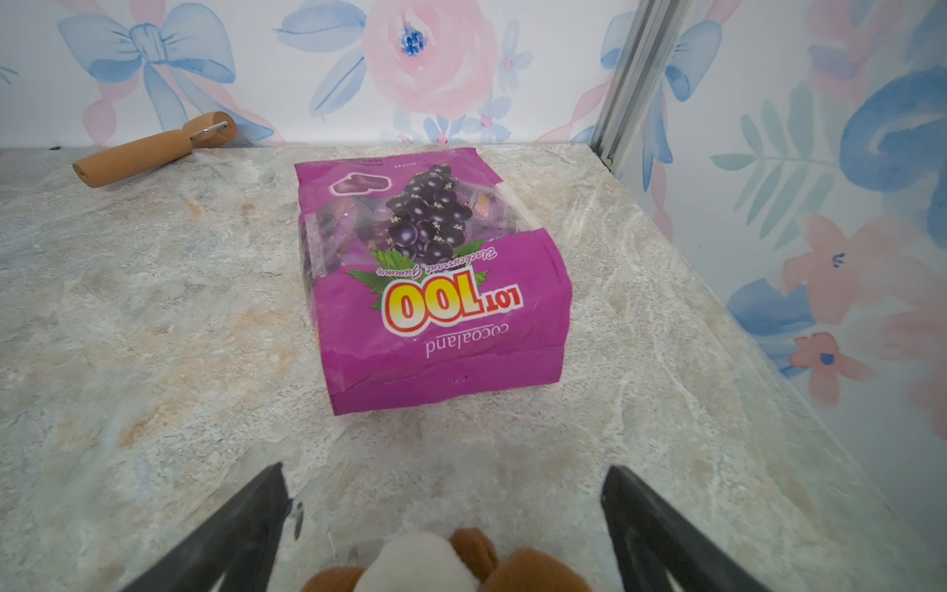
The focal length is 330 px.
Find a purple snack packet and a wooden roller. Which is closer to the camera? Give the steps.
Purple snack packet: at (439, 286), depth ≈ 17.1 cm
Wooden roller: at (208, 130), depth ≈ 33.8 cm
Comparison: 17.1 < 33.8
Closer to the camera: purple snack packet
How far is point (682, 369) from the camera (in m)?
0.222
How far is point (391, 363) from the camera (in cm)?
15.0
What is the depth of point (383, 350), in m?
0.147
